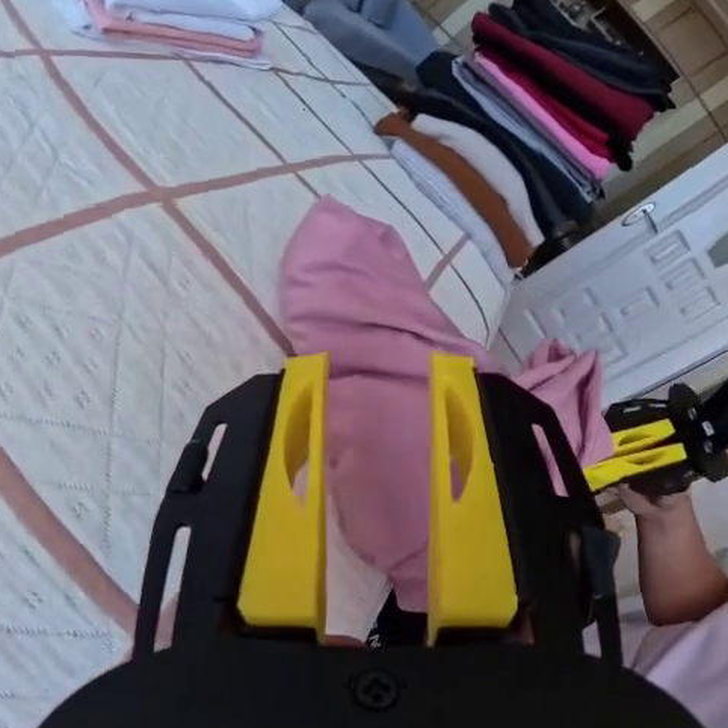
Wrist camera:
**Question:** Straight-line distance, point column 47, row 180 to point column 539, row 538 in cm? Roughly is fine. Format: JSON
**Answer:** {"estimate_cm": 30}

**Question:** how far away is point column 623, row 331 from point column 3, row 379
I need it in cm. Roughly is fine. Format: JSON
**Answer:** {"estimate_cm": 259}

**Question:** Guess how far point column 47, row 180 is from the lens. I need it in cm. Roughly is fine. Format: JSON
**Answer:** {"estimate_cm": 21}

**Question:** Point column 539, row 538 vs point column 3, row 379, which is nearer the lens? Format: JSON
**Answer:** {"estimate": "point column 539, row 538"}

**Question:** Depth estimate for point column 582, row 65, please. I need it in cm. Roughly is fine. Format: JSON
**Answer:** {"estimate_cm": 50}

